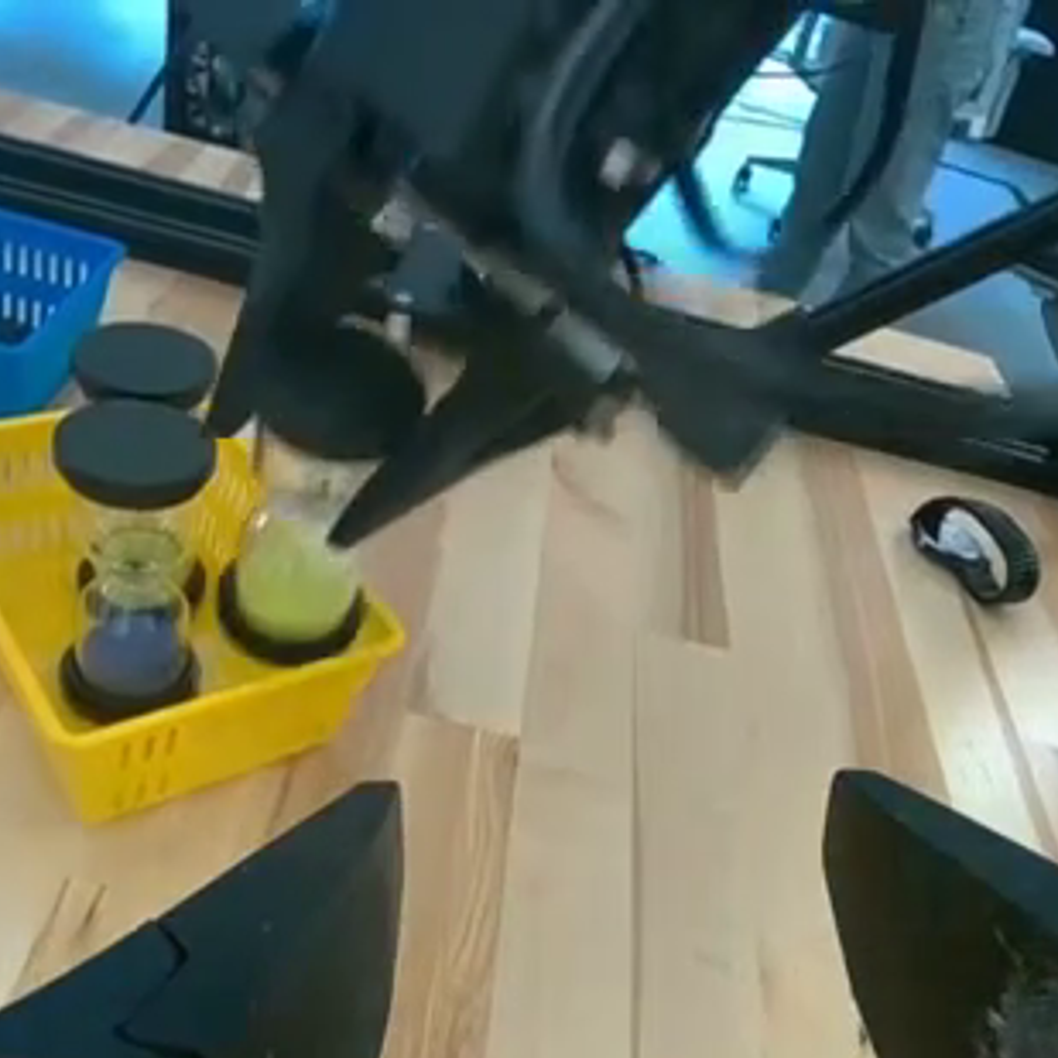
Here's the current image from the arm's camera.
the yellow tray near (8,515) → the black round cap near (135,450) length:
10.4 cm
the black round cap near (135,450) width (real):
4.4 cm
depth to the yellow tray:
39.6 cm
